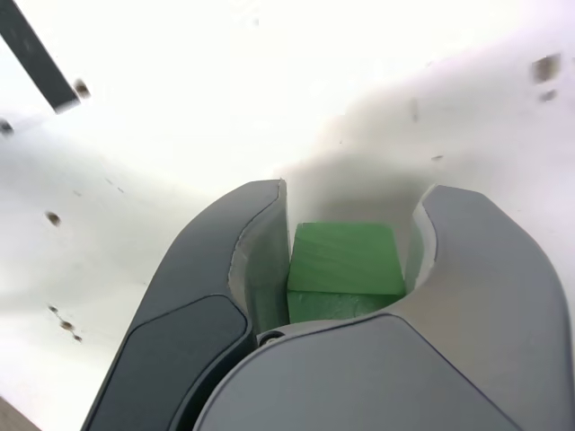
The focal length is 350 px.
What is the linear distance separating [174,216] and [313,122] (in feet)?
0.378

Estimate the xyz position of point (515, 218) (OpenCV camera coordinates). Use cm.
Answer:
(14.4, 0.2, 21.7)

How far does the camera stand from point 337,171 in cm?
21.4

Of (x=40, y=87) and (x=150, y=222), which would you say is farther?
(x=150, y=222)

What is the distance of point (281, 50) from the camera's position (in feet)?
0.603

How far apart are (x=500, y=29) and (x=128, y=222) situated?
25.1cm

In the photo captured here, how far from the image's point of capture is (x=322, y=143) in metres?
0.207

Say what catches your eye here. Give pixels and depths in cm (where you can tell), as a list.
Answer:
- green cube [343, 270]
- black strip [39, 56]: 19.8 cm

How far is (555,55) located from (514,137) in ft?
0.139

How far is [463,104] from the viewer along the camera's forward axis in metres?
0.188

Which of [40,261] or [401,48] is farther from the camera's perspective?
[40,261]

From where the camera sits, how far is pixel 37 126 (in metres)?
0.220

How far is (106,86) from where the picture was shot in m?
0.203

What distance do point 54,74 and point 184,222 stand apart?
0.381ft

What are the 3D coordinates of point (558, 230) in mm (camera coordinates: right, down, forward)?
(172, 9, 218)

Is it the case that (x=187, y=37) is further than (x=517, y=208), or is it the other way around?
(x=517, y=208)

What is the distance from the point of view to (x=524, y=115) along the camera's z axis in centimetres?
18.7

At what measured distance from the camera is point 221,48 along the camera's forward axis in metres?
0.186
